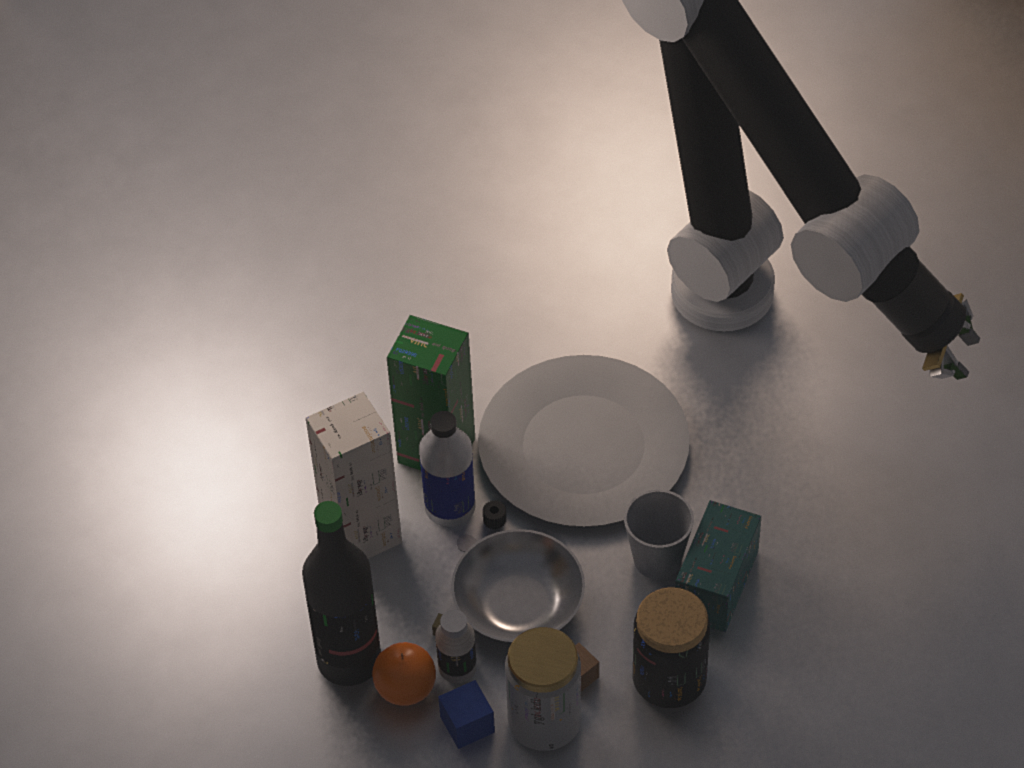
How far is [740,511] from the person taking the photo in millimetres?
3025

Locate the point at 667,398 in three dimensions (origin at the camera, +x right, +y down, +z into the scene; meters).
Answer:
(0.193, 0.018, 3.205)

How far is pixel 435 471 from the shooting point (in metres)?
3.028

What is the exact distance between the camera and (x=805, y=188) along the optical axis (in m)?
2.913

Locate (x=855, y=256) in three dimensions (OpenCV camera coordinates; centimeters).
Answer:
(38.3, -14.2, 287.7)

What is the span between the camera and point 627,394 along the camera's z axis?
3.218 metres

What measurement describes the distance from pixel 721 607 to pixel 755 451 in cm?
26.8

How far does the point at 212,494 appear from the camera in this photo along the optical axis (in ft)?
10.348

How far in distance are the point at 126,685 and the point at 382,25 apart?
109.7 cm

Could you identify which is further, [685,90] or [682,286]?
[682,286]

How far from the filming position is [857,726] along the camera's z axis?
9.635 ft

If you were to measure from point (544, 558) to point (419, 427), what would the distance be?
8.54 inches

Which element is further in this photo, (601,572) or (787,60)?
(787,60)

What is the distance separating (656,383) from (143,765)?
0.793m

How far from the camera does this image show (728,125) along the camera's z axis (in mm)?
3075

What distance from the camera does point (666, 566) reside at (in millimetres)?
3035

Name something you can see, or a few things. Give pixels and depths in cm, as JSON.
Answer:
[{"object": "bottle", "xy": [340, 602], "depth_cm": 284.3}, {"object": "box", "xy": [357, 471], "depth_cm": 294.6}]

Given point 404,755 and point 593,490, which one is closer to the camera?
point 404,755
